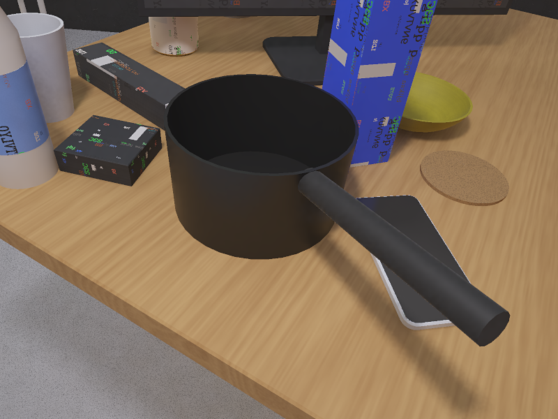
Q: For this photo, is the pot at (277, 203) or the box at (126, 81) closer to the camera?
A: The pot.
Q: Estimate how far from the lens the coaster at (464, 178) is.
A: 49.9 centimeters.
Q: Compare the depth of the spot at pixel (357, 41) and the spot at pixel (551, 55). Which is farther?
A: The spot at pixel (551, 55).
Q: Find the distance between the cup at (47, 62) and the camera.
A: 46.8 centimeters.
Q: depth of the spot at pixel (255, 411)
A: 110.5 centimeters.
Q: What depth would a depth sensor at the camera report for the spot at pixel (351, 40)?
A: 42.2 centimeters.
Q: What's the camera depth reading for the spot at pixel (446, 119)?
A: 58.7 centimeters.
Q: Depth of the spot at pixel (214, 384) minus depth of the spot at pixel (118, 80)?
A: 60.7 centimeters.
